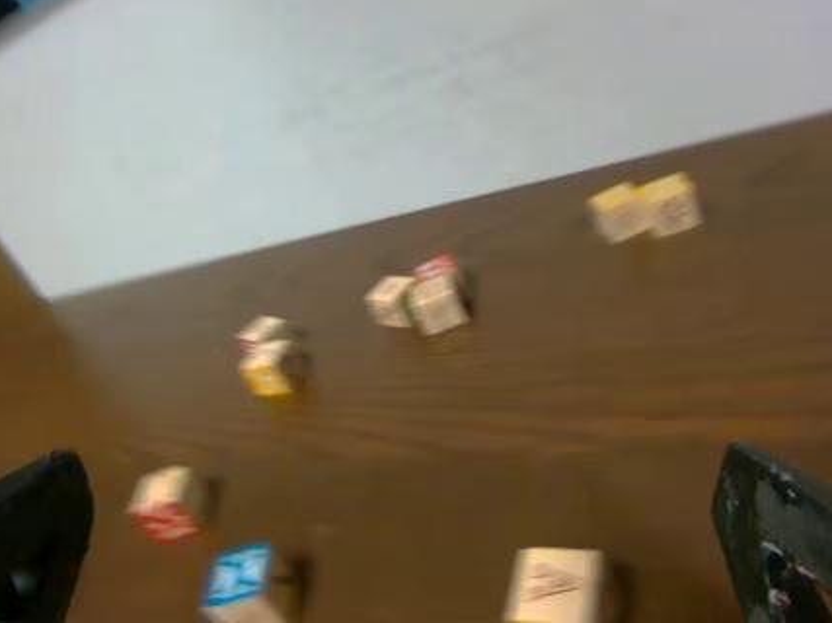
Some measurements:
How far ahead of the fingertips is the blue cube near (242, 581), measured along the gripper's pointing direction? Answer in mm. Approx. 139mm.
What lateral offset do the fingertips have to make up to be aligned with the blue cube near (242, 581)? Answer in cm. I'd say 7.1cm to the left.
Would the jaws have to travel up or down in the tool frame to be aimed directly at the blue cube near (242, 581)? It's down.
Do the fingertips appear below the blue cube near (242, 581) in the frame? No.
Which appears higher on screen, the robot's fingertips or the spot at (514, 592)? In the shot, the robot's fingertips appear higher than the spot at (514, 592).
